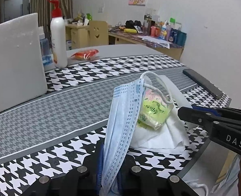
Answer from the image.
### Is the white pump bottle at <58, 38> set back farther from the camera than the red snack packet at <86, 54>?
no

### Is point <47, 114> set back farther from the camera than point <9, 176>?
yes

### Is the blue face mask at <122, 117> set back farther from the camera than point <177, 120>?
no

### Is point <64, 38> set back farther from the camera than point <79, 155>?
yes

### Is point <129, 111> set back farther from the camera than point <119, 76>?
no

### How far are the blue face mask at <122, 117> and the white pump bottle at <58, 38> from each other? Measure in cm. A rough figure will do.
That's roughly 29cm.

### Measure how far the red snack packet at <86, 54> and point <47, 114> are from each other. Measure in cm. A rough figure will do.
~24cm

